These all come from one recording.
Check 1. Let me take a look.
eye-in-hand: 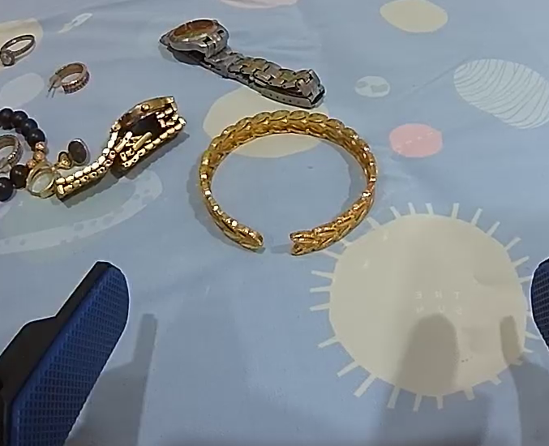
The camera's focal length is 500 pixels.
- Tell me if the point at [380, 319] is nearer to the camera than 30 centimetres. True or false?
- True
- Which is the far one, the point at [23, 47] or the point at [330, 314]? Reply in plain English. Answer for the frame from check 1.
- Ranking the point at [23, 47] and the point at [330, 314] by depth, the farther comes out as the point at [23, 47].
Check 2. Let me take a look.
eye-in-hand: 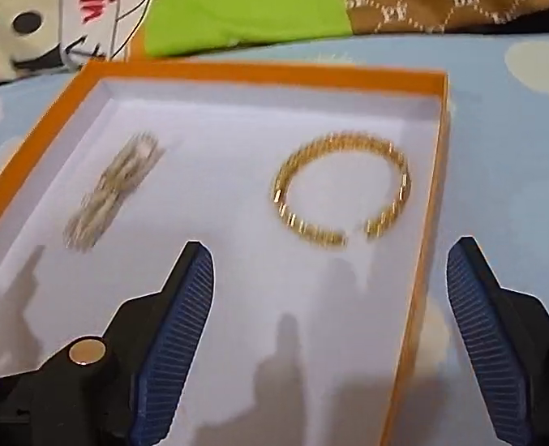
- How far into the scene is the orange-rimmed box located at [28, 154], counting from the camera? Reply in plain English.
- The distance from the camera to the orange-rimmed box located at [28, 154] is 25.5 centimetres.
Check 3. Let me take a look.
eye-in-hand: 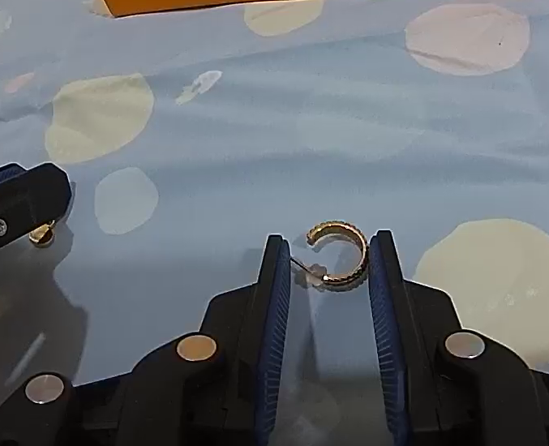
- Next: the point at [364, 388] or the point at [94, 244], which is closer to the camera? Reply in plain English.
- Comparing how far the point at [364, 388] and the point at [94, 244] are from the camera, the nearer is the point at [364, 388].
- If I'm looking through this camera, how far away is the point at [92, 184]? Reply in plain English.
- The point at [92, 184] lies at roughly 17.9 centimetres from the camera.
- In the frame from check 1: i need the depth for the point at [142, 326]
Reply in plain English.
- Looking through the camera, the point at [142, 326] is about 14.6 centimetres away.
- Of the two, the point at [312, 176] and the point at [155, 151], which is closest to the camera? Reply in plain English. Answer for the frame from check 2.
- The nearer to the camera, of the point at [312, 176] and the point at [155, 151], is the point at [312, 176].
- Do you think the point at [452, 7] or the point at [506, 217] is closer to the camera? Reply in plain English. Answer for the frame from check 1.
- Of the point at [452, 7] and the point at [506, 217], the one in front from the camera's view is the point at [506, 217].
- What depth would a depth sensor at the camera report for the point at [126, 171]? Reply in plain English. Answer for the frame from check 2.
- The point at [126, 171] sits 25.3 centimetres from the camera.
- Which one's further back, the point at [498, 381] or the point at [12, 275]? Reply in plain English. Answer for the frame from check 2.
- In terms of distance to the camera, between the point at [498, 381] and the point at [12, 275] the larger belongs to the point at [12, 275].
